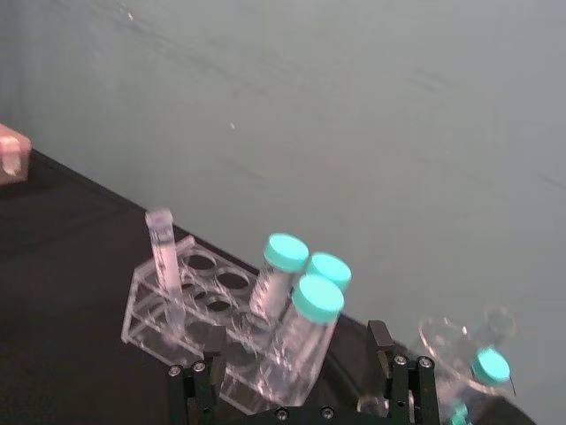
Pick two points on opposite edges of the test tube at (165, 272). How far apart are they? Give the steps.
Real size: about 1.6 cm
Edge pixels: (156, 274), (178, 271)
Size in pixels = sqrt((178 - 156)^2 + (274 - 271)^2) = 22 px
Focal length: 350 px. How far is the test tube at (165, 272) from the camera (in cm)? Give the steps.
Distance = focal length * real size / size in pixels = 350 * 1.6 / 22 = 25.5 cm
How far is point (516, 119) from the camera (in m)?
0.597
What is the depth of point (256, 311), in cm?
28.9
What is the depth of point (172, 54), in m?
0.779
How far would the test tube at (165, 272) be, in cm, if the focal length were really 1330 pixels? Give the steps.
Distance = focal length * real size / size in pixels = 1330 * 1.6 / 22 = 96.7 cm
